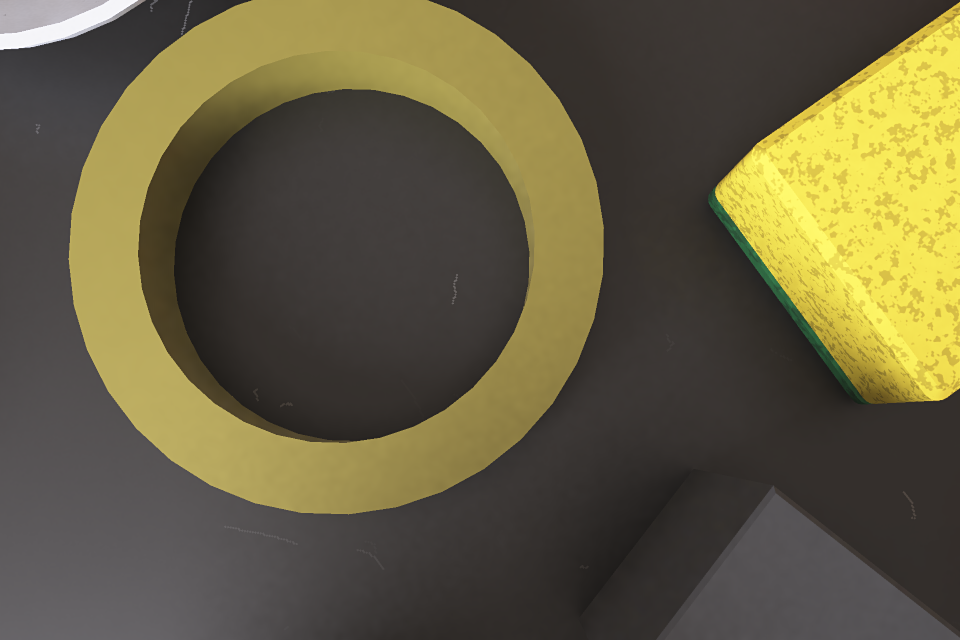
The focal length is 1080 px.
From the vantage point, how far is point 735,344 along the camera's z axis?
0.750 feet

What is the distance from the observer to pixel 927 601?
0.223 metres

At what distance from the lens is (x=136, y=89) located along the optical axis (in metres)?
0.210

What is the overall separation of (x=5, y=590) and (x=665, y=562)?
0.136 metres

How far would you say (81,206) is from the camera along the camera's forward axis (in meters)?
0.208

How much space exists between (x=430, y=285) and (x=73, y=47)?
0.094 m

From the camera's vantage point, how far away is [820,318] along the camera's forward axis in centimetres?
21.2

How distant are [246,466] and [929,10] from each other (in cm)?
17.4

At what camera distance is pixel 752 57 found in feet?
0.770

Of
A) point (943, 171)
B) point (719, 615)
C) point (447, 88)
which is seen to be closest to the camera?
point (719, 615)

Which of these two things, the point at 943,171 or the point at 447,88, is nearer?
the point at 943,171

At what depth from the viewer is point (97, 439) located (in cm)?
22.7

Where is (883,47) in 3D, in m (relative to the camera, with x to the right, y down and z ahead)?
(0.088, -0.059, 0.235)

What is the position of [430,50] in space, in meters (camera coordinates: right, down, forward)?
(-0.010, -0.052, 0.210)

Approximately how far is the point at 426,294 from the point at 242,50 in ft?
0.203

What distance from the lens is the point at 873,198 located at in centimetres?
19.0

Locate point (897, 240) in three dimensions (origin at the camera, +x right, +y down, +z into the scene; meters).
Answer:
(0.073, -0.014, 0.189)

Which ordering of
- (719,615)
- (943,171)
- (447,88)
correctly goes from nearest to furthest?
(719,615) → (943,171) → (447,88)

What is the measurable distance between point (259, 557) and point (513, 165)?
0.096 metres

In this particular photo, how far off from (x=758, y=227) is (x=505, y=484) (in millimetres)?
73

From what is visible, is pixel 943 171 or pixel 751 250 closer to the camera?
pixel 943 171

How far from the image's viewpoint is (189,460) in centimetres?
20.3
